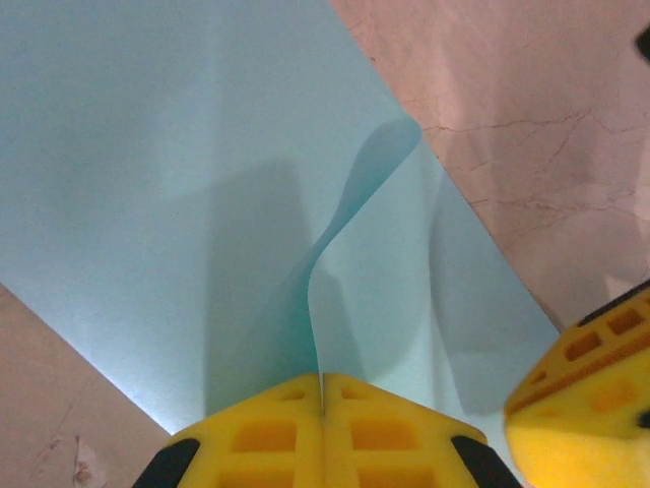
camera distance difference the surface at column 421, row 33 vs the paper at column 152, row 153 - 3.5 cm.
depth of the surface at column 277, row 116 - 9.7 cm.
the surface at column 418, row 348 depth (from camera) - 11.0 cm.
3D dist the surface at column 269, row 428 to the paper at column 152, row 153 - 6.0 cm.
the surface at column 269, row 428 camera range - 7.1 cm.
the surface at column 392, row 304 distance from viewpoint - 10.7 cm.
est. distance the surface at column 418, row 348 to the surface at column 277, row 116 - 7.2 cm.
